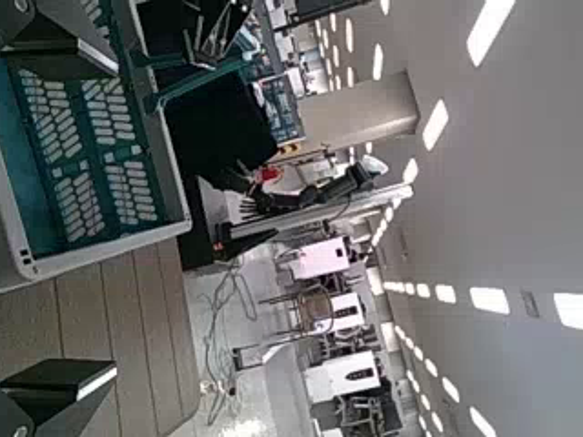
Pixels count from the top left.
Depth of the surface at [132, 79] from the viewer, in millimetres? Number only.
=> 430
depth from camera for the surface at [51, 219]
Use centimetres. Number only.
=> 44.1
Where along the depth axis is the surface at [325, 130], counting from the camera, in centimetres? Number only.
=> 480.4
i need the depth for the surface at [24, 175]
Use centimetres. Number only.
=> 42.6
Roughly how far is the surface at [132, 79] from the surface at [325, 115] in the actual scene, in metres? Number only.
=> 4.628
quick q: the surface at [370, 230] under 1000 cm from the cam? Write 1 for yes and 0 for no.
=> 1
